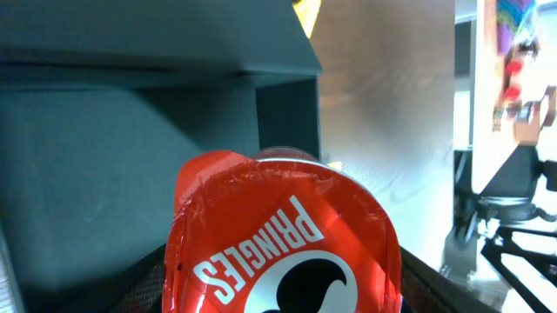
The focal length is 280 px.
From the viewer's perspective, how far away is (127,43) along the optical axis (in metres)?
0.128

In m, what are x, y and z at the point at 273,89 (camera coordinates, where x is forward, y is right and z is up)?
(0.258, -0.006, 0.062)

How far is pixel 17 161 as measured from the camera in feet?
0.522

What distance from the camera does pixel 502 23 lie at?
117.3cm

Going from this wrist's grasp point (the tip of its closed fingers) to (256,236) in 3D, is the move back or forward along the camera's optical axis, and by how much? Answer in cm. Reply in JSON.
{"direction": "back", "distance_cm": 1.9}

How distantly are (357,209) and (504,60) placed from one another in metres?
1.682

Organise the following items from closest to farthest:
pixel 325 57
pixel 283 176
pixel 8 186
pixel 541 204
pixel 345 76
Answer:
pixel 283 176, pixel 8 186, pixel 325 57, pixel 345 76, pixel 541 204

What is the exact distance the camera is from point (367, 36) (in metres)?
0.426

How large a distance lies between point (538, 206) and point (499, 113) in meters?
1.153

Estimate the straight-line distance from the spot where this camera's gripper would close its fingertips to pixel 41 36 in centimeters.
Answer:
12.2

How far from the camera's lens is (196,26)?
0.155 meters

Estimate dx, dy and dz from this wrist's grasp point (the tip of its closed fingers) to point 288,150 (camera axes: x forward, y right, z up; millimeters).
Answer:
(159, 8, 39)

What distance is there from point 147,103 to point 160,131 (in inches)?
0.88

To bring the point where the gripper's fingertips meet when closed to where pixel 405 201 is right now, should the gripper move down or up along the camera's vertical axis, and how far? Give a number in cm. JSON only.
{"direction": "down", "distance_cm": 5.8}

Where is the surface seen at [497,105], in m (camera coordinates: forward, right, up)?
(1.350, 1.046, 0.247)

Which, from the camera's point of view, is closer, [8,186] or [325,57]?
[8,186]

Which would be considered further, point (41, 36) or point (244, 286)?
point (41, 36)

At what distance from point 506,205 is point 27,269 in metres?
2.766

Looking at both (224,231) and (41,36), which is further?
(41,36)

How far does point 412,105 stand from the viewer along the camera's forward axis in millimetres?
568

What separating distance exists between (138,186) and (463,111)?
1.254 m

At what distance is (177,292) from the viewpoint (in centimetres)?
7.5

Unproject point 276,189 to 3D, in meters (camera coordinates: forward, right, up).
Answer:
(0.075, -0.001, -0.009)

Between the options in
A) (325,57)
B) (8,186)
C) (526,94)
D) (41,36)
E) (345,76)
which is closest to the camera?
(41,36)

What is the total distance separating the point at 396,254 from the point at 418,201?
24.56 inches

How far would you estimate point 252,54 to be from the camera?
0.583 feet

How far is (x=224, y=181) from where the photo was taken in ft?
0.247
